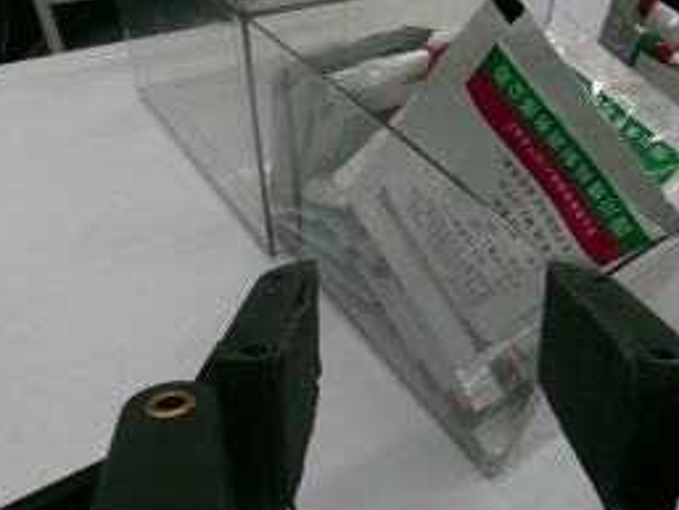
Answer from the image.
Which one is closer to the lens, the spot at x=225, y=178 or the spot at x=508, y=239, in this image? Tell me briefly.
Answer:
The spot at x=508, y=239, it seems.
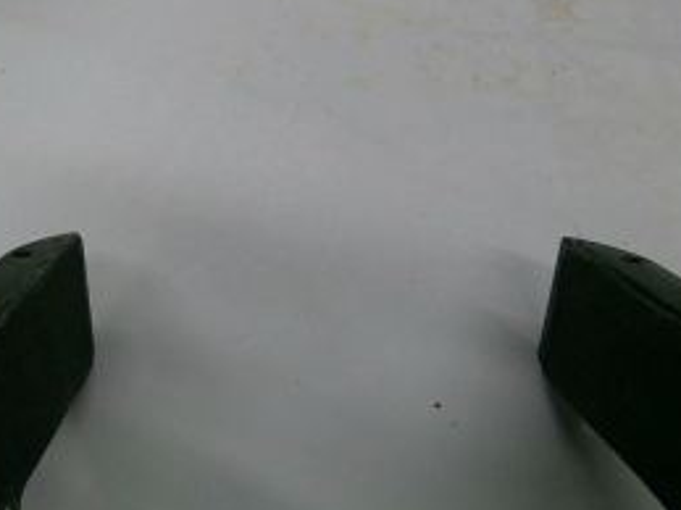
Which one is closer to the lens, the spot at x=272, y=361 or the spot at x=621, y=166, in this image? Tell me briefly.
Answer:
The spot at x=272, y=361, it seems.
